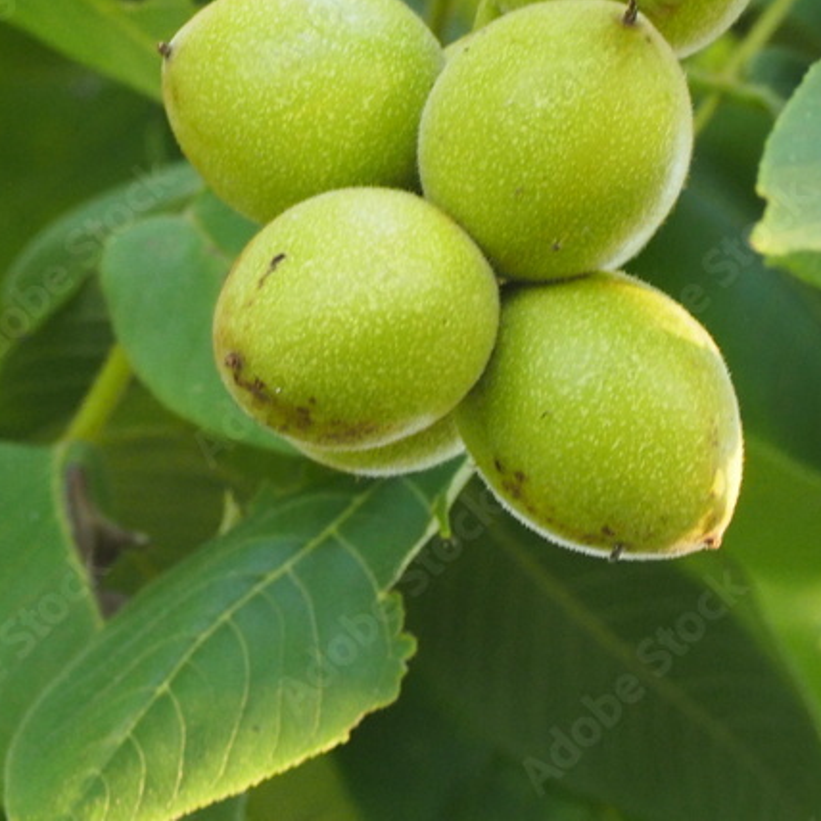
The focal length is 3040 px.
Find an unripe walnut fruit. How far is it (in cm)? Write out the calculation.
Pixel: (607, 419)
Edges: (511, 292), (706, 545)
Apparent size = √((706 - 511)² + (545 - 292)²) = 319 px
True size ≈ 4.9 cm
Depth = focal length × true size / apparent size = 3040 × 4.9 / 319 = 46.7 cm
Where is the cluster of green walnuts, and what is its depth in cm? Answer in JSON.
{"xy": [492, 196], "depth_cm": 46.6}
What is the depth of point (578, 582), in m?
0.630
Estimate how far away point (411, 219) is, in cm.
46.7
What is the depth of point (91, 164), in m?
0.807
